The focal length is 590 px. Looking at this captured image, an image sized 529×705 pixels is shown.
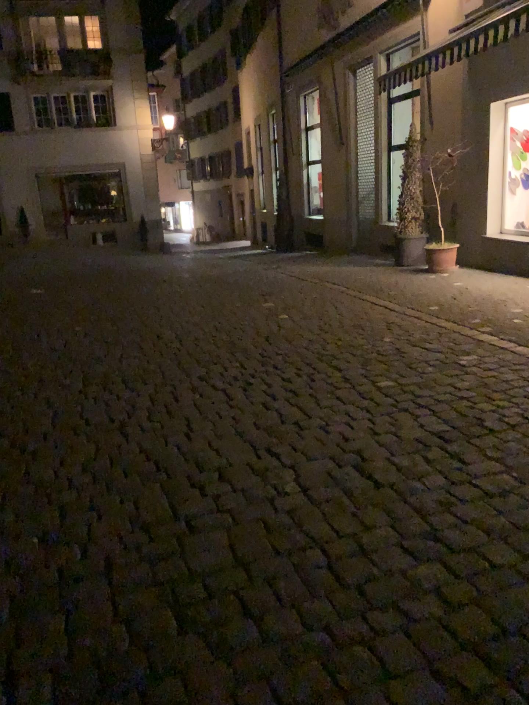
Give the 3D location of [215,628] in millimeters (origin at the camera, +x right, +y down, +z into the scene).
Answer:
(-150, 876, 1814)

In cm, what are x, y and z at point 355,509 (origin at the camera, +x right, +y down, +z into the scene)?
(38, 69, 244)

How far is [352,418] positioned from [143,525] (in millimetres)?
1454

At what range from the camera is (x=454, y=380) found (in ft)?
13.1

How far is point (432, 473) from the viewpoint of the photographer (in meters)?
2.70

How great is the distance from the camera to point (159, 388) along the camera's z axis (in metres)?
4.09

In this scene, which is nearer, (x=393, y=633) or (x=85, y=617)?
(x=393, y=633)

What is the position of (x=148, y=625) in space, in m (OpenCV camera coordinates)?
(-0.36, 0.88, 1.84)

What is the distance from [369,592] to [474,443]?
4.37 feet

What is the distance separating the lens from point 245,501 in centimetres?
257

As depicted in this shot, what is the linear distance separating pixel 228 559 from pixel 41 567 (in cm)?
69

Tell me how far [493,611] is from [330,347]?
320 cm

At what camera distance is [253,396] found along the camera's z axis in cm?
384

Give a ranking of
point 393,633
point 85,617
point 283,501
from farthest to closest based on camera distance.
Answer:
point 283,501
point 85,617
point 393,633

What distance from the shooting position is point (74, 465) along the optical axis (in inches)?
118

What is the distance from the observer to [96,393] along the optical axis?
13.2ft

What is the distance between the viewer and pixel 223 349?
495 cm

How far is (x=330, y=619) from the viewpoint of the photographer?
5.95 ft

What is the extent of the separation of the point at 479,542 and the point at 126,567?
1303 millimetres

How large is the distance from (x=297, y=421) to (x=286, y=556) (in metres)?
1.30

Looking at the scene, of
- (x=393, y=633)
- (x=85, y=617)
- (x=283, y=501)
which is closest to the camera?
(x=393, y=633)
